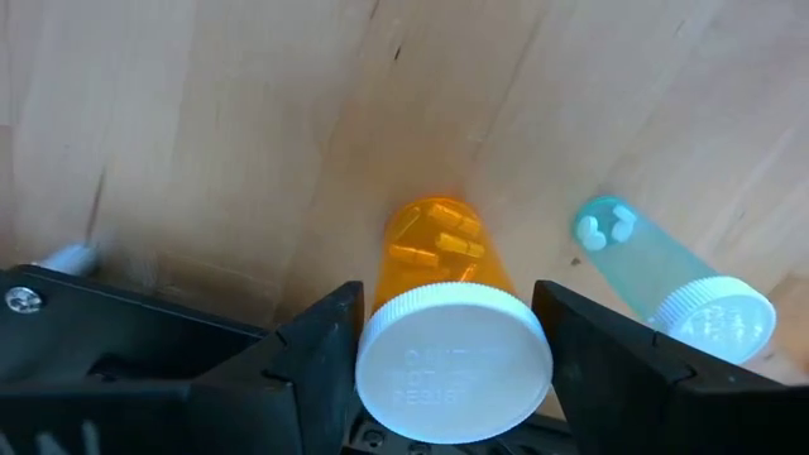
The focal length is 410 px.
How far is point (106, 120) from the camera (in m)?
0.122
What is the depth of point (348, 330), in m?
0.085
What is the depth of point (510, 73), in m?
0.125
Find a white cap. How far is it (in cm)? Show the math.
Pixel: (453, 372)
Opposite edges: (357, 362), (551, 362)
Span in pixels = 551 - 357 = 194 px
True span ≈ 4.1 cm
Depth = focal length · true span / span in pixels = 410 · 4.1 / 194 = 8.7 cm
